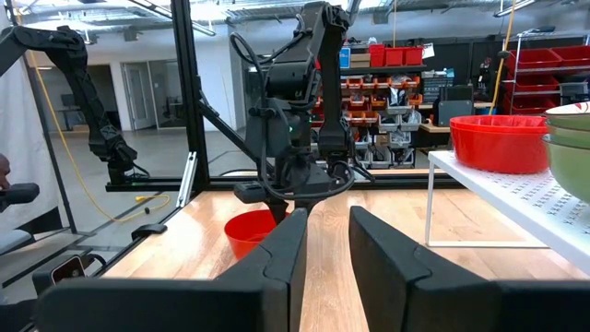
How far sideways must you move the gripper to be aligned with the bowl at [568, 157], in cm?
17.7 right
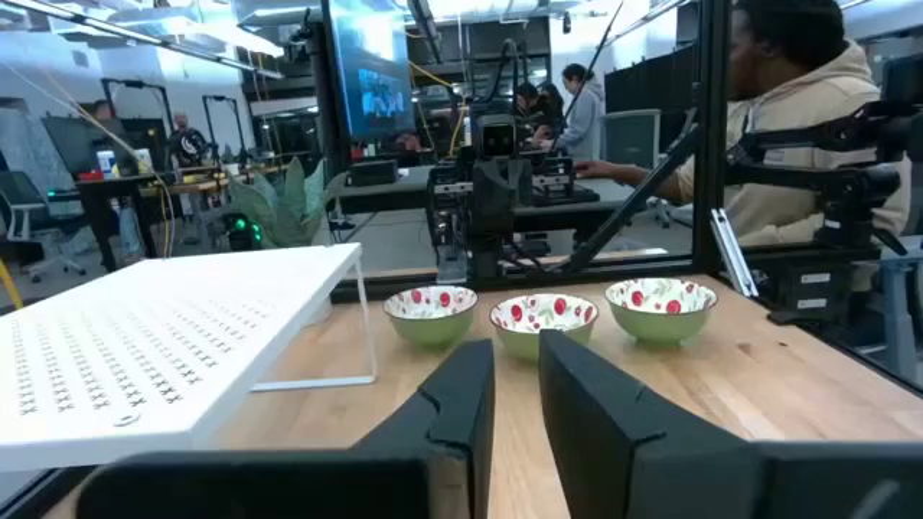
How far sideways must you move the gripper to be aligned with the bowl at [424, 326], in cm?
5.9 left
